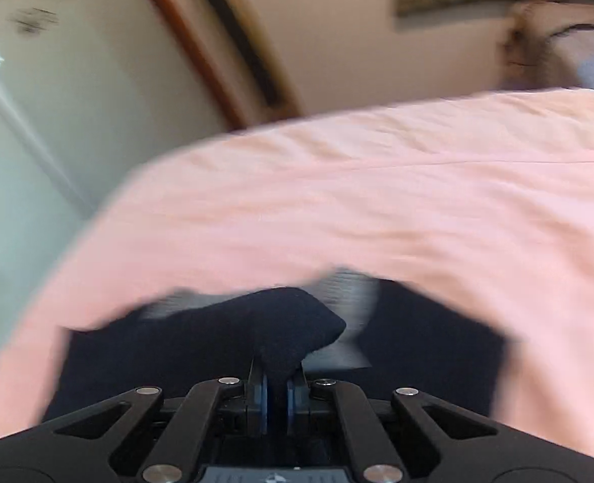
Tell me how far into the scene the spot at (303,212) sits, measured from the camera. 37.0 cm.
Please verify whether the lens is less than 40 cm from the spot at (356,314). Yes.
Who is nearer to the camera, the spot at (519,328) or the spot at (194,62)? The spot at (519,328).
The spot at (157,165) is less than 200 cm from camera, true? Yes.
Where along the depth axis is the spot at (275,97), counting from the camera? 114.4 cm.
